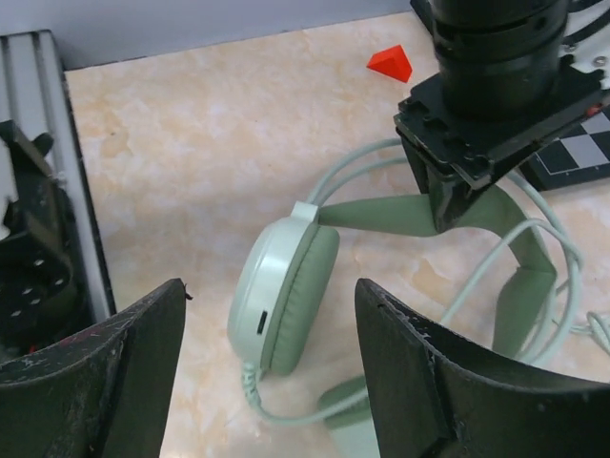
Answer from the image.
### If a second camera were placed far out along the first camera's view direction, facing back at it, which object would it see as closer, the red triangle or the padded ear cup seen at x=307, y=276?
the red triangle

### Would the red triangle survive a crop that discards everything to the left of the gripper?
yes

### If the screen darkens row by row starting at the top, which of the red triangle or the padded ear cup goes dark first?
the red triangle

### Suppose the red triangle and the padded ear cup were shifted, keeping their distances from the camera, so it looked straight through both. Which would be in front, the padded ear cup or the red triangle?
the padded ear cup

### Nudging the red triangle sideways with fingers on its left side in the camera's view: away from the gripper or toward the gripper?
away from the gripper

